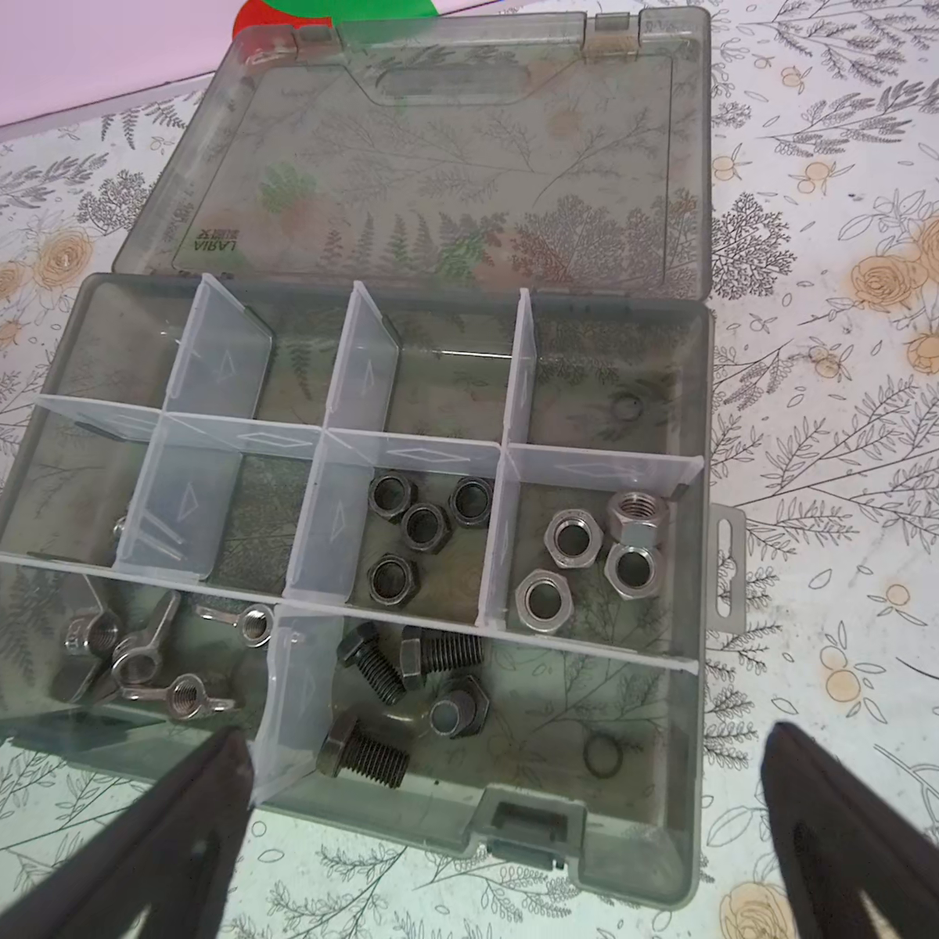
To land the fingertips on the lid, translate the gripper 3 cm left, 10 cm up and 30 cm forward.
